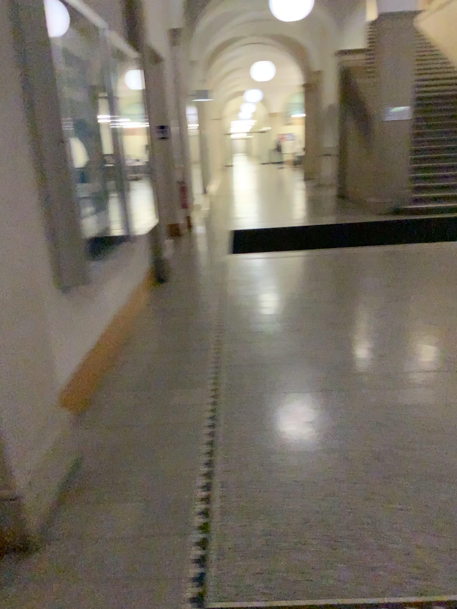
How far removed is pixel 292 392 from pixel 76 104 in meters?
2.22

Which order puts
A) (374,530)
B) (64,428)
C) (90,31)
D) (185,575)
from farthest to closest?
(90,31) > (64,428) > (374,530) > (185,575)

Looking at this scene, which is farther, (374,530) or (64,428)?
(64,428)

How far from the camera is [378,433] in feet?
8.14

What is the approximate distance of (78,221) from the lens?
3059mm

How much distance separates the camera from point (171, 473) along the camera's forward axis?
225cm

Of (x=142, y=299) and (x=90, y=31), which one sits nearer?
(x=90, y=31)

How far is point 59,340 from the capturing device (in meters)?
2.93

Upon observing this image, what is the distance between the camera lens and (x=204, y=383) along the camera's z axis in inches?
122

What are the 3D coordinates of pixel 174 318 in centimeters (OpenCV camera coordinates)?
(-45, 18, 428)

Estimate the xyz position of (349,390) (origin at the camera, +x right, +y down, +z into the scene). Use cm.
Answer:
(71, 53, 292)

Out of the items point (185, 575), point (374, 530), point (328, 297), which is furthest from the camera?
point (328, 297)

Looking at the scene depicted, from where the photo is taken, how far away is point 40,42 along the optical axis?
259 cm

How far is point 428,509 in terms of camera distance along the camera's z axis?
6.50ft

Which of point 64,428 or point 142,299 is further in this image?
point 142,299

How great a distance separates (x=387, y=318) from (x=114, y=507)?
268 centimetres

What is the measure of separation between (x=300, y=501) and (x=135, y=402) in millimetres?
1225

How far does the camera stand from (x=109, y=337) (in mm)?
3871

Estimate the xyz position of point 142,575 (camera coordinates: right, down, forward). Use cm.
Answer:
(-29, 94, 172)

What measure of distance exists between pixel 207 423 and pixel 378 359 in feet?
4.27

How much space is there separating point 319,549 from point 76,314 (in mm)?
2148

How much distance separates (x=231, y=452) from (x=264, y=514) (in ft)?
1.48

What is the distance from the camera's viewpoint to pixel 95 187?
3555 millimetres
